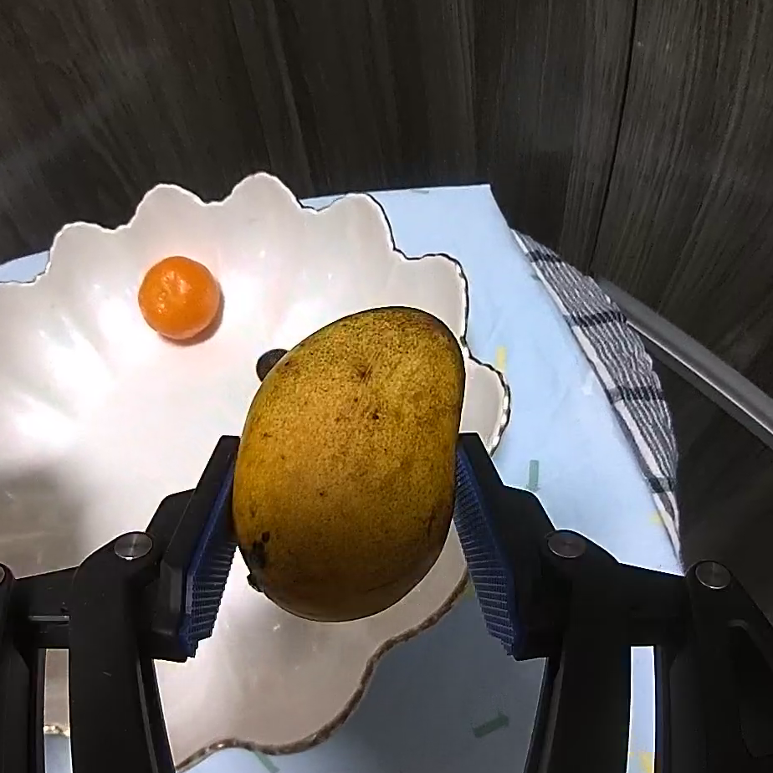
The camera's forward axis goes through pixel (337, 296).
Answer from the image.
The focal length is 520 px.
Query: Along the camera axes (x right, y up, z backward), how far is the yellow mango from the camera in each direction? Give signed values in metres.
Result: (0.001, -0.028, -0.094)
